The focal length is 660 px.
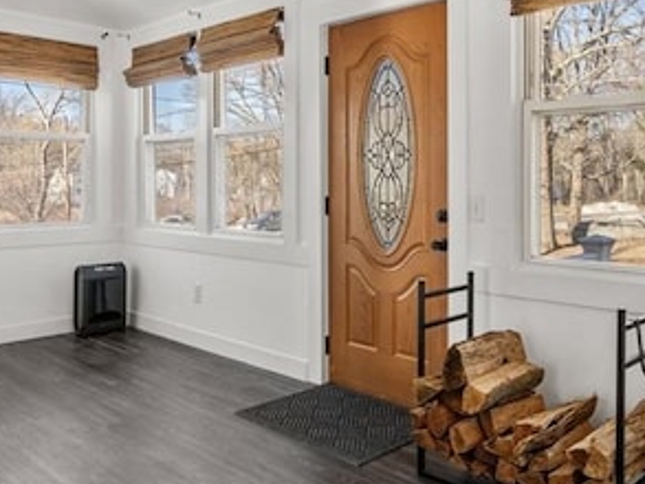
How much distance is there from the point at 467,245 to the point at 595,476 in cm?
124

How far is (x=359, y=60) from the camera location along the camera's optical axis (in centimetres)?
375

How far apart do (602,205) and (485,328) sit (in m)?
0.83

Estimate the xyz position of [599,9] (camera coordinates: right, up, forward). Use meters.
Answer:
(1.20, 1.00, 2.61)

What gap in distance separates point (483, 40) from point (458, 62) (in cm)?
17

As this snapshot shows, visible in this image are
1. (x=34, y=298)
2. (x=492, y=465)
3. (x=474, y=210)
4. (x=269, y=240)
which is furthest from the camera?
(x=34, y=298)

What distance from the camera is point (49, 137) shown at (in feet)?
18.7

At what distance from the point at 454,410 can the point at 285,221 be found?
1928mm

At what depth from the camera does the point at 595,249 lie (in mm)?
2743

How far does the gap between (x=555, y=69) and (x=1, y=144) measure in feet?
14.4

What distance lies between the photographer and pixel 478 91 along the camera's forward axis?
119 inches

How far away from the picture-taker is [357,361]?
397cm

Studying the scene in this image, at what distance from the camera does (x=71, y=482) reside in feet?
10.1

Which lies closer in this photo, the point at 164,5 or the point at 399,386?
the point at 399,386

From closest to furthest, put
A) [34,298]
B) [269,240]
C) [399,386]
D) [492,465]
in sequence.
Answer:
[492,465]
[399,386]
[269,240]
[34,298]

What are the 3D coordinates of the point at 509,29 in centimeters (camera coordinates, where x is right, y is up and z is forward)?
(86, 97, 286)

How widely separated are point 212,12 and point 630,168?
3.33 m

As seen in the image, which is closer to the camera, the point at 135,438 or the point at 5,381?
the point at 135,438

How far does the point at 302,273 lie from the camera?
421 cm

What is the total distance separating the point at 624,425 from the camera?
2.18 metres

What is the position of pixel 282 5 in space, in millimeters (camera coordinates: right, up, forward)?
(-239, 1507, 4170)

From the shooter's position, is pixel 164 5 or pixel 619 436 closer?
pixel 619 436

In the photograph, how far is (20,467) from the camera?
326 cm
